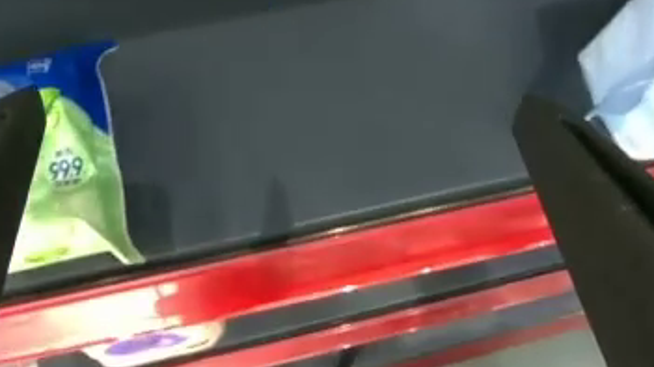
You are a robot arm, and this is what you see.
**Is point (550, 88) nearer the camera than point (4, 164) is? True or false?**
False

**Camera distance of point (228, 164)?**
Depth: 33.6 cm.

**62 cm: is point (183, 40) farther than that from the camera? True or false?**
False

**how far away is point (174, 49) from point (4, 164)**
~27.5 cm

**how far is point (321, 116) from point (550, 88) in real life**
Roughly 13.1 cm in a straight line.

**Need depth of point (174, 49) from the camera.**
Estimated at 35.9 cm.

